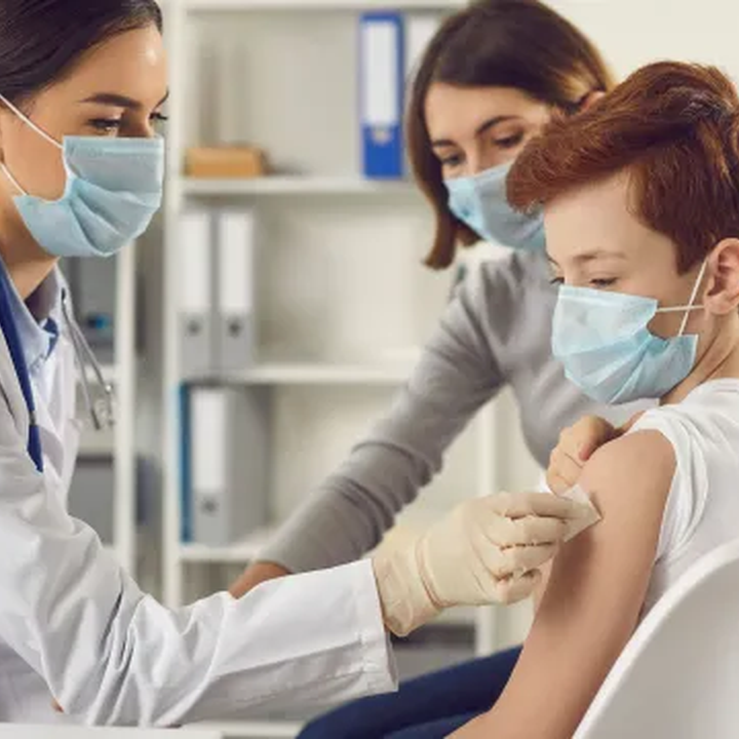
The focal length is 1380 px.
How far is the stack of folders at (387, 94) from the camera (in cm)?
290.4
